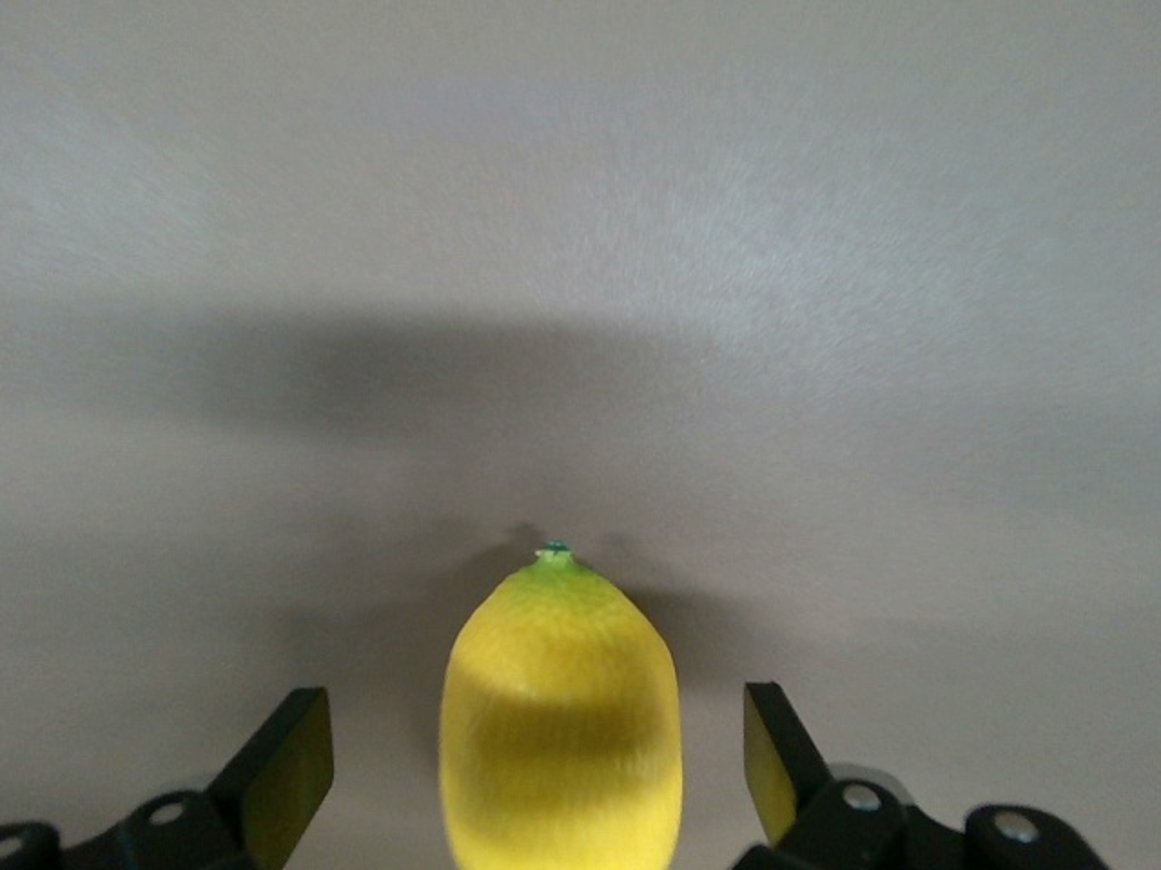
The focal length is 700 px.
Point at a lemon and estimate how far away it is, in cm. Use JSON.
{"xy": [557, 711], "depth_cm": 14.2}
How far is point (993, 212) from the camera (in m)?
0.18
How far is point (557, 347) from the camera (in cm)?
18.9
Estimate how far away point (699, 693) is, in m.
0.20
